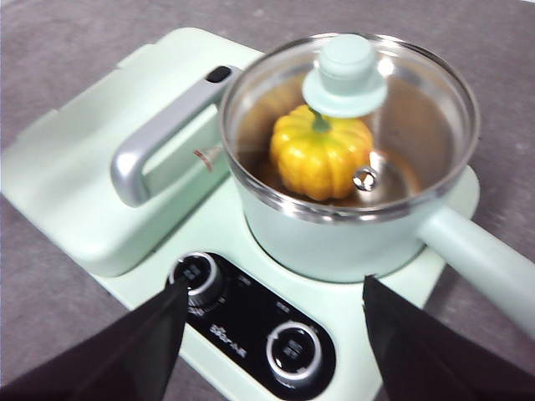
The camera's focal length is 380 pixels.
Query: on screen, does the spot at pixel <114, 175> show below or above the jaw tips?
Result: above
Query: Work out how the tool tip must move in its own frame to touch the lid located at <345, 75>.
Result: right 1.5 inches, then up 2.4 inches, then forward 4.3 inches
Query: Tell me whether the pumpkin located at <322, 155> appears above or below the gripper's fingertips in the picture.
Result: above
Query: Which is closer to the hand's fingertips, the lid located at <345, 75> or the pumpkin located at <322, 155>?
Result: the lid
